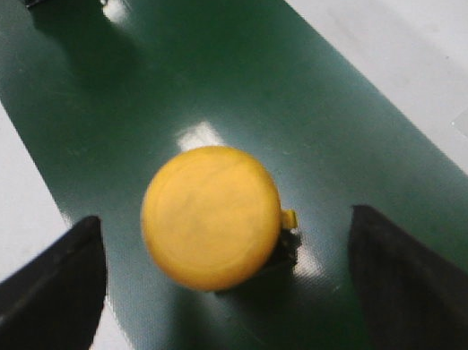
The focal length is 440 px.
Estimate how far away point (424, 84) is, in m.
0.265
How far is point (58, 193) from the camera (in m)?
0.206
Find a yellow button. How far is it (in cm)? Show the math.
Pixel: (213, 217)
Endpoints: (160, 268), (262, 166)
Size in the image = √((262 − 160)² + (268 − 166)²) = 144 px
True size ≈ 3.9 cm
Depth = focal length × true size / size in the image = 440 × 3.9 / 144 = 11.9 cm
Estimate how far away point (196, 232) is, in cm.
11.8
